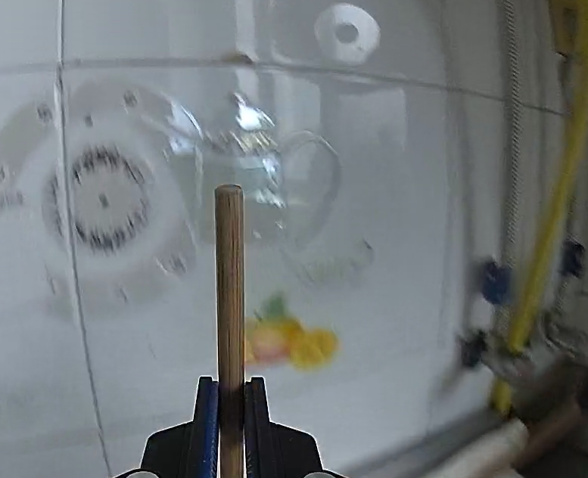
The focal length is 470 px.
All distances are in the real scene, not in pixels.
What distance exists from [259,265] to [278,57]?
5.89 inches

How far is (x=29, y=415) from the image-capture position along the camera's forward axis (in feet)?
0.86

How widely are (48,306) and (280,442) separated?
0.742 ft

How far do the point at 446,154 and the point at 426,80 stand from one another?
0.230 ft

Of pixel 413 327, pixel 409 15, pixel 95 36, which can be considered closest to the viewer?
pixel 95 36

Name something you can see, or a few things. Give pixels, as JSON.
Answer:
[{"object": "wooden chopstick", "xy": [229, 315]}]

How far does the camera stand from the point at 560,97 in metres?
0.51

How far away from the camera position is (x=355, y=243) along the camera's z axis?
37.3cm

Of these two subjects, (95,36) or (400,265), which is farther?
(400,265)

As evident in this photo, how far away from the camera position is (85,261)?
10.61 inches

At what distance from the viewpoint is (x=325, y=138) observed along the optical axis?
344mm

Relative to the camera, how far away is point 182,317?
1.013ft

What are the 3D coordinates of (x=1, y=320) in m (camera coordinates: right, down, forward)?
(-0.181, 0.049, 0.245)

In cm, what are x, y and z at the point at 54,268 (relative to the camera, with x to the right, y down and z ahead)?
(-14.7, 1.7, 26.0)

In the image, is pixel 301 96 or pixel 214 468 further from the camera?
pixel 301 96

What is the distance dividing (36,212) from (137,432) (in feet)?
0.56

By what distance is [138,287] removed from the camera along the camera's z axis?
0.951ft

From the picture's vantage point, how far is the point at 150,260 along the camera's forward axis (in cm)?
29.1
